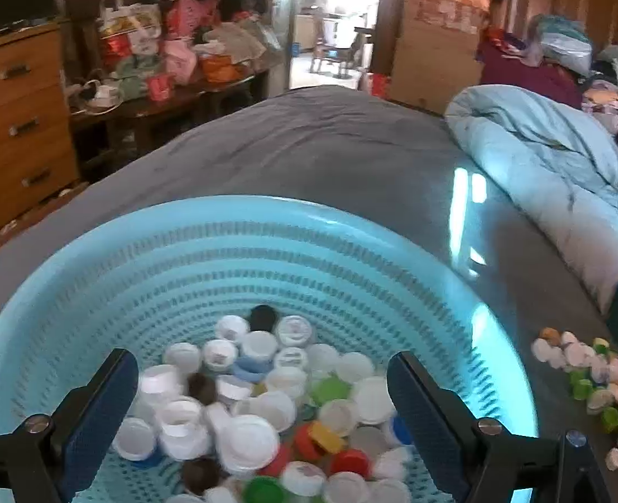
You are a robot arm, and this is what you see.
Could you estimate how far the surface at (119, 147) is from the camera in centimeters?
114.8
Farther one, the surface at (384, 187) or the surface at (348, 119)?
surface at (348, 119)
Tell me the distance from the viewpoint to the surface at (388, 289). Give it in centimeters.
29.8
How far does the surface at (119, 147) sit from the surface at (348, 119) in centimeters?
88.2
